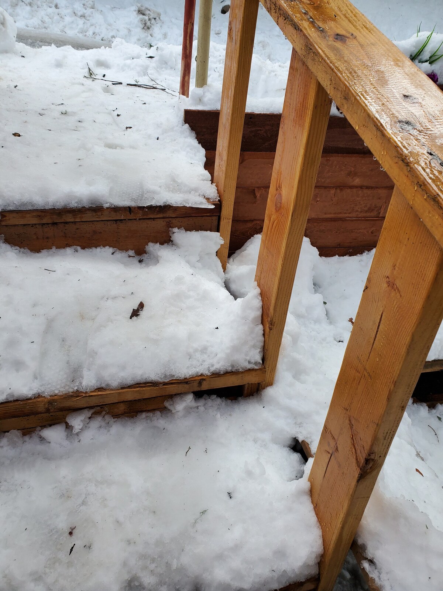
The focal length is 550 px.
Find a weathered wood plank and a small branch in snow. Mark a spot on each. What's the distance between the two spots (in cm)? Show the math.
Weathered wood plank: pixel (288, 202), depth ≈ 129.4 cm
Small branch in snow: pixel (140, 85), depth ≈ 232.1 cm
Offset in the image plane ≈ 83.0 cm
Depth offset = 232.1 - 129.4 = 102.7 cm
Distance = √(offset in the image plane² + depth offset²) = √(83.0² + 102.7²) = 132.0 cm
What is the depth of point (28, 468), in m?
1.306
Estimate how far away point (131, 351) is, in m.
1.349
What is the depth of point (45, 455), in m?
1.332
